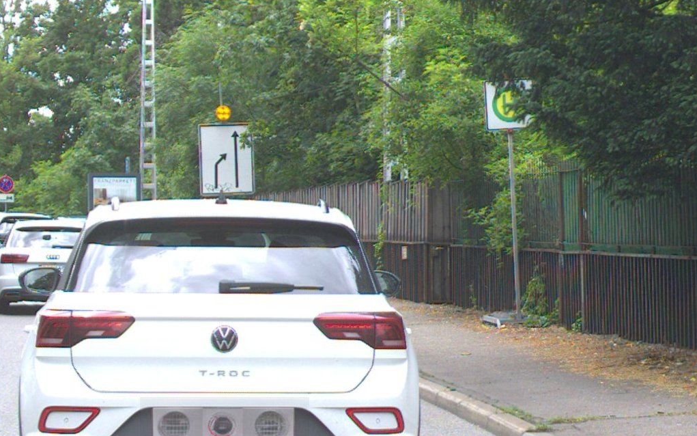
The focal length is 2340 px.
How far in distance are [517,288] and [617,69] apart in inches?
357

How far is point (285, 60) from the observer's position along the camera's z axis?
55557 mm

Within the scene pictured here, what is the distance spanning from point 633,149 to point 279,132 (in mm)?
30100

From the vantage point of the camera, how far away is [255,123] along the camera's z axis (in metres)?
53.3

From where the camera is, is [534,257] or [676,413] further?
[534,257]

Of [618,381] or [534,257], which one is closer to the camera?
[618,381]

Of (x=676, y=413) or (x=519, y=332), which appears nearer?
(x=676, y=413)

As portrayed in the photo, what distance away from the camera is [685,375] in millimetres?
19124

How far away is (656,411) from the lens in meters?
16.1

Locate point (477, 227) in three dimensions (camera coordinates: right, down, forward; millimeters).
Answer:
(1981, 149, 35927)

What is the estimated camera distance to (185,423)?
9489 millimetres

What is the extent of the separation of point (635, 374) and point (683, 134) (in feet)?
6.97

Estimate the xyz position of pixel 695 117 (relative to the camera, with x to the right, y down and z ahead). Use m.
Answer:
(2.80, -0.80, 18.76)

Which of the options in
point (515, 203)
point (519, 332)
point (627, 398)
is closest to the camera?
point (627, 398)

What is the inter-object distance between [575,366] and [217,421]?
11841mm

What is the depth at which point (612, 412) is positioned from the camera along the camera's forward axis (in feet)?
53.1

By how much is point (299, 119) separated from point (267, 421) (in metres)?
45.9

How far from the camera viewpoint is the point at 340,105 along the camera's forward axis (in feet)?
177

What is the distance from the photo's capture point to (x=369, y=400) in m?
9.57

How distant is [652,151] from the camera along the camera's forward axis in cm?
1963

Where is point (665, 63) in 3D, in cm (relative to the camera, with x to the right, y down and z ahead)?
(259, -125, 1902)

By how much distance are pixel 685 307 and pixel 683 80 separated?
3580 mm

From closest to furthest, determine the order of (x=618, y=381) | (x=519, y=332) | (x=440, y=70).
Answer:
(x=618, y=381), (x=519, y=332), (x=440, y=70)
